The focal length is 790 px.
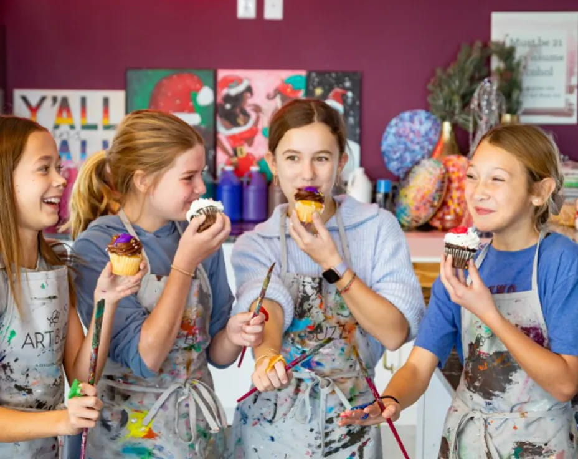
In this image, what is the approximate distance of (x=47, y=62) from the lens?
3932 millimetres

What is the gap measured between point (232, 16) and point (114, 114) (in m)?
0.76

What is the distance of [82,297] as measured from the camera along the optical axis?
1595 millimetres

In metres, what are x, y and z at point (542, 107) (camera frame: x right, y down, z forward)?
(1.28, -0.62, 4.03)

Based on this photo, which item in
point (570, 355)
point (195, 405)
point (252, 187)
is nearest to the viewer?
point (570, 355)

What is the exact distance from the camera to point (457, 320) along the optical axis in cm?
155

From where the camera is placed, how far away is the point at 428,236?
3.46 m

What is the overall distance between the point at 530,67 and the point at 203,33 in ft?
5.39

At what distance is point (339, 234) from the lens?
1728 mm

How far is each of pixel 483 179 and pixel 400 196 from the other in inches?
88.0

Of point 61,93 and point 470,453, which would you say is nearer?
point 470,453

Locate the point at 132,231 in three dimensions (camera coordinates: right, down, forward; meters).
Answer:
(-0.32, 0.00, 1.65)

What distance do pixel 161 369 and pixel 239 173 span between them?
247 centimetres

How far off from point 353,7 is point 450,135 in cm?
80

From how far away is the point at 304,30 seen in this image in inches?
155

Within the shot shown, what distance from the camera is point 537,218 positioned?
1.49 meters

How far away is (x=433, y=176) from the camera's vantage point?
3.55 metres

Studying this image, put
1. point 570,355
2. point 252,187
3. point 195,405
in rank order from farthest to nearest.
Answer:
point 252,187
point 195,405
point 570,355

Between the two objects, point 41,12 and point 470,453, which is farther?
point 41,12

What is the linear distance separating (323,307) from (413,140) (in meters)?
2.43

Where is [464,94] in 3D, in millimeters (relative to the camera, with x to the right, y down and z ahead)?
(857, -659, 3883)

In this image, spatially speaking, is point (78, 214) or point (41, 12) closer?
point (78, 214)

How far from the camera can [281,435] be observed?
5.33ft
